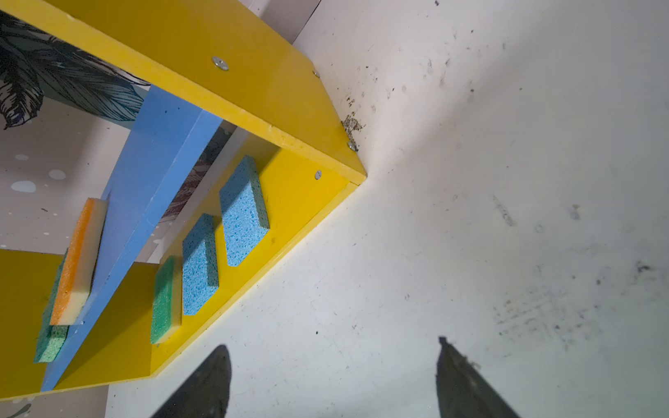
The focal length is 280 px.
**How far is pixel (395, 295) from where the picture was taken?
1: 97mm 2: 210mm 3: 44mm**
2: 210mm

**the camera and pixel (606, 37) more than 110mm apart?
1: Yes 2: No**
1: Yes

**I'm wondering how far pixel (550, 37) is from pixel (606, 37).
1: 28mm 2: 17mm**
1: 28mm

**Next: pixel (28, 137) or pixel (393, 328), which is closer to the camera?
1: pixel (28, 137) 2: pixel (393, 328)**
2: pixel (393, 328)

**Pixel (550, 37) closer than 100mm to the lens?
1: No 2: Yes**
1: No

